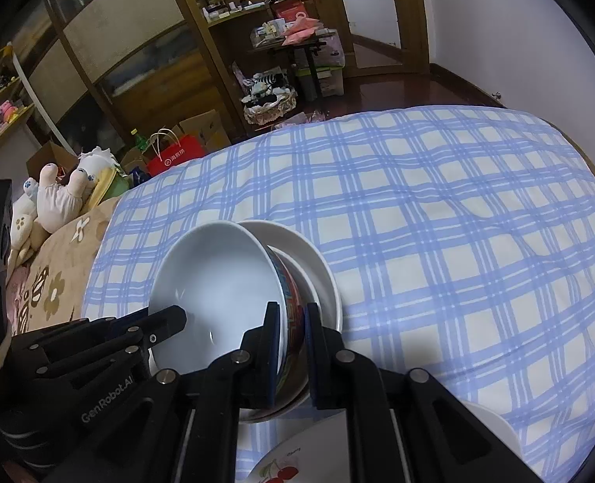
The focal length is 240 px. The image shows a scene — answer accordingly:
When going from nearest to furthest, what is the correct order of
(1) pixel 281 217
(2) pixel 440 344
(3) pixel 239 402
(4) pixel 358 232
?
(3) pixel 239 402 → (2) pixel 440 344 → (4) pixel 358 232 → (1) pixel 281 217

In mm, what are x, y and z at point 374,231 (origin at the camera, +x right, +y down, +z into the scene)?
(67, -9, 204)

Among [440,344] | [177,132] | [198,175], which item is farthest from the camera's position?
[177,132]

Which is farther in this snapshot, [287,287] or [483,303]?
[483,303]

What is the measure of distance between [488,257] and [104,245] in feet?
1.689

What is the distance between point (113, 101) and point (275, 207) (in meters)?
1.474

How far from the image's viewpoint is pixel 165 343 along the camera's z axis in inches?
5.34

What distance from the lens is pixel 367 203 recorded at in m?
0.224

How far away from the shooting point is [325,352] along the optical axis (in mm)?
83

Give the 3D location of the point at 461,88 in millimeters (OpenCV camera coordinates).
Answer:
(1207, -1133, 1189)

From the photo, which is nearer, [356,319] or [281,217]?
[356,319]

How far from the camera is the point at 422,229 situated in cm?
19.1

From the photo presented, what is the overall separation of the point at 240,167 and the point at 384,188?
192 mm

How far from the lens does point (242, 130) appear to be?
121.5cm

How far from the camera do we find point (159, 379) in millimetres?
59

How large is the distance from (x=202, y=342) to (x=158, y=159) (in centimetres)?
90.1

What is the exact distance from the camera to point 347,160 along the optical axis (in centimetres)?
27.0

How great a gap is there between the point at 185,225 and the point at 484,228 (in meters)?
0.336

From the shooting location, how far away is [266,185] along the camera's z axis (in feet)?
0.913

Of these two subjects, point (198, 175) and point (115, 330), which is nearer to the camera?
point (115, 330)

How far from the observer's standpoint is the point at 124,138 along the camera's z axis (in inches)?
43.24

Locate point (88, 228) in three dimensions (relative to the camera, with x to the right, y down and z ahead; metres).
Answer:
(-0.460, -0.032, 0.383)

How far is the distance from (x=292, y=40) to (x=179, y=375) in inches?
42.72
